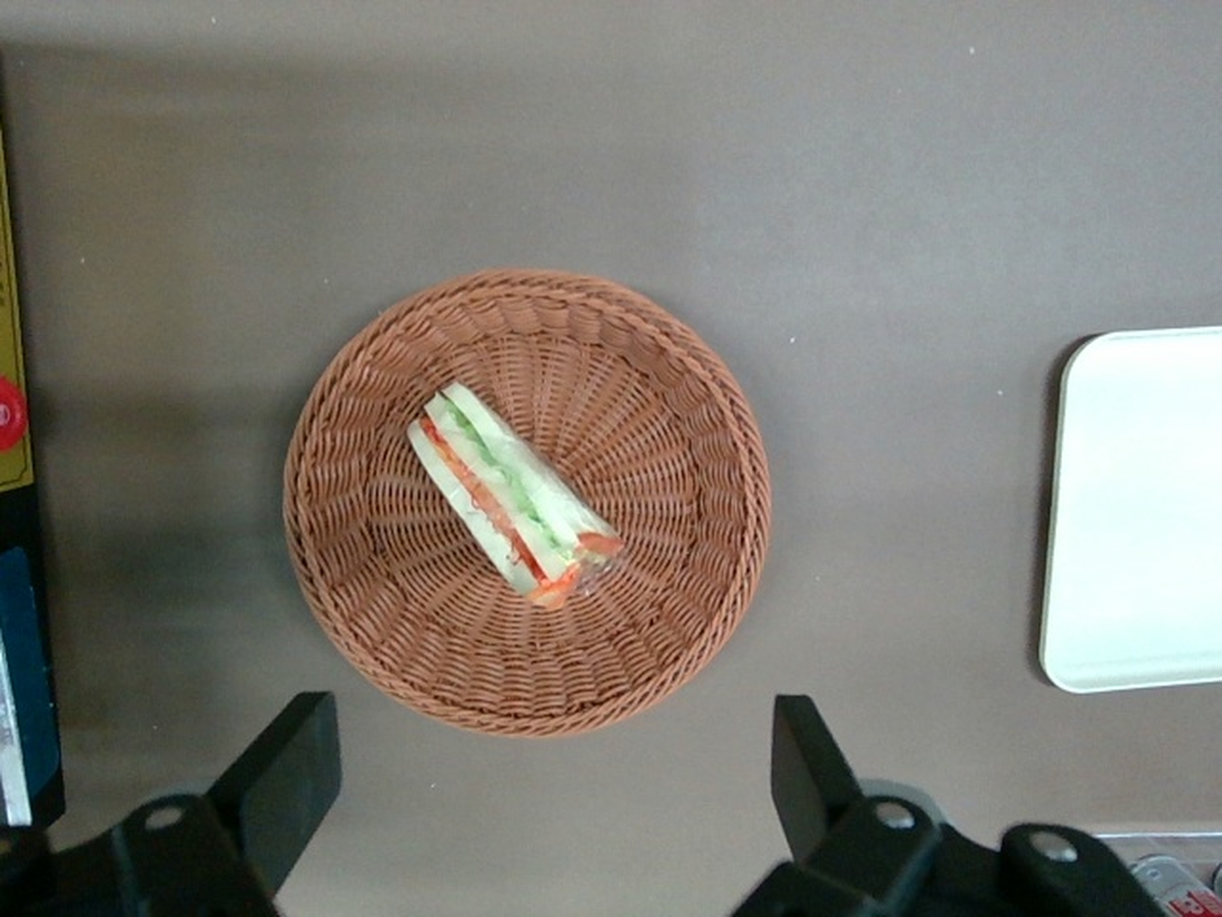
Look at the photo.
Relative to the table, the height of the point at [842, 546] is 0 mm.
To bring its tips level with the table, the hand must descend 340 mm.
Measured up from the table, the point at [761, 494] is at 55 mm.
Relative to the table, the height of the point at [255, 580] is 0 mm.
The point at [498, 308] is 37 mm above the table.
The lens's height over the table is 489 mm.
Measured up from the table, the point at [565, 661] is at 17 mm.
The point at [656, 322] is 53 mm above the table.
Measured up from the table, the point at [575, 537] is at 112 mm.
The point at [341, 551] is 28 mm above the table.
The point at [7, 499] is 49 mm above the table.
